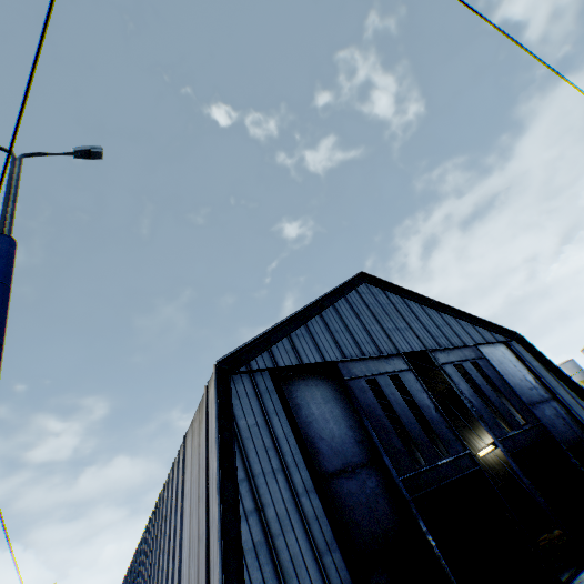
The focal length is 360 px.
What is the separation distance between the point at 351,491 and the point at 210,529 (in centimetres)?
512

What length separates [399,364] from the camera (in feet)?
59.4

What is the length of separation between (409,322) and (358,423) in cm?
877

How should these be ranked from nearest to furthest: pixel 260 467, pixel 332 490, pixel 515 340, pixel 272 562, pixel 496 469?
1. pixel 272 562
2. pixel 260 467
3. pixel 332 490
4. pixel 515 340
5. pixel 496 469

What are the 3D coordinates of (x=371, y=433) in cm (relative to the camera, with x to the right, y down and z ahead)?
(326, 585, 1422)

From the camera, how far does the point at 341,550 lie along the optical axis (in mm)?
10486

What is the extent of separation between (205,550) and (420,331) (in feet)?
52.9

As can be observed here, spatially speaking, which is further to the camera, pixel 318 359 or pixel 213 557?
pixel 318 359

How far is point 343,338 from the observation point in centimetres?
1817

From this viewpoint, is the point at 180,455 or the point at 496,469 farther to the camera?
the point at 496,469

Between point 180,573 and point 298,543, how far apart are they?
593 centimetres

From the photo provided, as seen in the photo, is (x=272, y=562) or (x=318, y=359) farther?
(x=318, y=359)

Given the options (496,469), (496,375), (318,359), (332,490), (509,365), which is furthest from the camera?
(496,469)

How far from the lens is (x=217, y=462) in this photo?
10808 millimetres

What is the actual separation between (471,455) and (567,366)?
140 feet

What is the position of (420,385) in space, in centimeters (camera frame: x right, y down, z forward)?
(644, 480, 1751)

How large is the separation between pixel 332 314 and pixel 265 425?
26.4 ft

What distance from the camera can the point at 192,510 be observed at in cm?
1305

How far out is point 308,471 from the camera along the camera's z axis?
12.0 m

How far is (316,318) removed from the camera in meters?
18.5

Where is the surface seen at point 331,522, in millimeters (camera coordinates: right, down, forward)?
(1268, 7335, 10973)

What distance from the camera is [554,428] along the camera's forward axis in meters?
19.6

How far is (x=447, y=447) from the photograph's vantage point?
1520 centimetres
